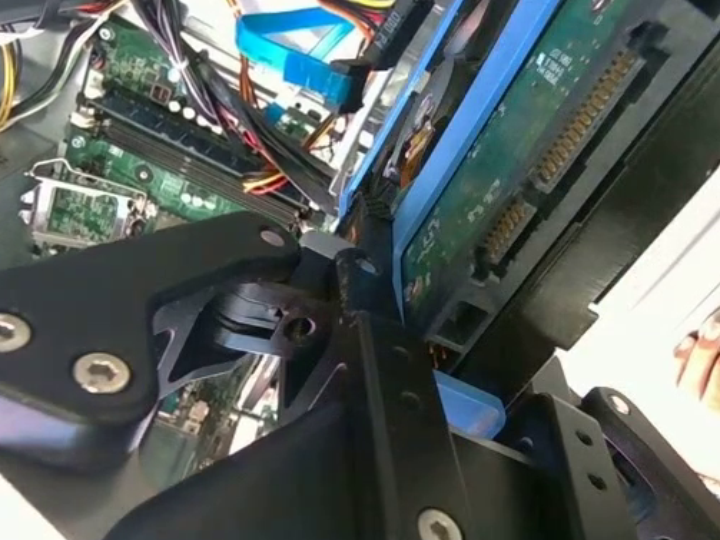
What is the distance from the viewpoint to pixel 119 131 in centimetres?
35.0

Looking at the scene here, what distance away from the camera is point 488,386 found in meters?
0.12

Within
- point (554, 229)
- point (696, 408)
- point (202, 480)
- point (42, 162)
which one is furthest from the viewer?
point (696, 408)

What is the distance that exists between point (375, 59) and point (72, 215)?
1.003 ft

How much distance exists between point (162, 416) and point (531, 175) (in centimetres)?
40.4

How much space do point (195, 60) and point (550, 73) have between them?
222 mm

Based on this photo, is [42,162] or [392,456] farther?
[42,162]

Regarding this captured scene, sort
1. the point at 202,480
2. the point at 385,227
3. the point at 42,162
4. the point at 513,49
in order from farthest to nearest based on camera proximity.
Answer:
the point at 42,162
the point at 385,227
the point at 513,49
the point at 202,480

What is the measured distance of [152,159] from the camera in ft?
1.19

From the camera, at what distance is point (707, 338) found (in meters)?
0.41

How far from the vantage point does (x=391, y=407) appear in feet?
0.25

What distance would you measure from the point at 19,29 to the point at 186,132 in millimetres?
105

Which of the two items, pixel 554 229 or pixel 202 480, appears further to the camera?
pixel 554 229

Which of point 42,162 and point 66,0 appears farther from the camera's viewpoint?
point 42,162

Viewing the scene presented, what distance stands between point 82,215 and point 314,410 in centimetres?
36.6

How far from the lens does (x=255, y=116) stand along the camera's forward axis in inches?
11.55

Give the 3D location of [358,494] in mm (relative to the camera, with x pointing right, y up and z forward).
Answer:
(0, -27, 68)

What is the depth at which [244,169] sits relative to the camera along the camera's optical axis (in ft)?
1.17

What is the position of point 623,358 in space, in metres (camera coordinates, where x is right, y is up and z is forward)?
(0.213, -0.072, 0.447)

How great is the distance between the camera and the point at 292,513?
6.3cm

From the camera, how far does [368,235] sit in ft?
0.47

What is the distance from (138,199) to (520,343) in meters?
0.33

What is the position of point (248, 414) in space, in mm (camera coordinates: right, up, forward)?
(-94, -122, 479)
